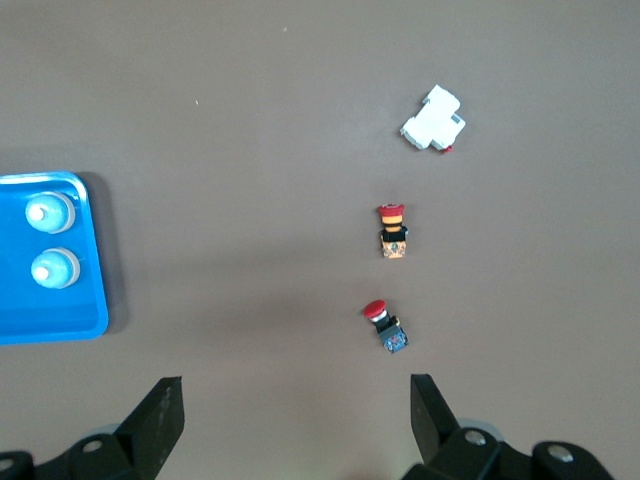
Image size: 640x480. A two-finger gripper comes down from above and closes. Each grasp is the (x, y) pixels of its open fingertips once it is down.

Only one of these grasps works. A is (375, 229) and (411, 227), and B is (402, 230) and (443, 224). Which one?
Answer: A

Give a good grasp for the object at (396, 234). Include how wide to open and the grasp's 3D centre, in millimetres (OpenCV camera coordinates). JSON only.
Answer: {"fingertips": [[374, 231], [411, 228]], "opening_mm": 55, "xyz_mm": [107, -17, 586]}

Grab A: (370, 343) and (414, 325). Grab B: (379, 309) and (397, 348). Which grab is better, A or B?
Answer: A

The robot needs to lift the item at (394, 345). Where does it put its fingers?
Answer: [[370, 332], [402, 313]]

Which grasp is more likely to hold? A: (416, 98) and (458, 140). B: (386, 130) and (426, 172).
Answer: A

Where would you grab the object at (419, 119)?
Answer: [[413, 109], [456, 138]]

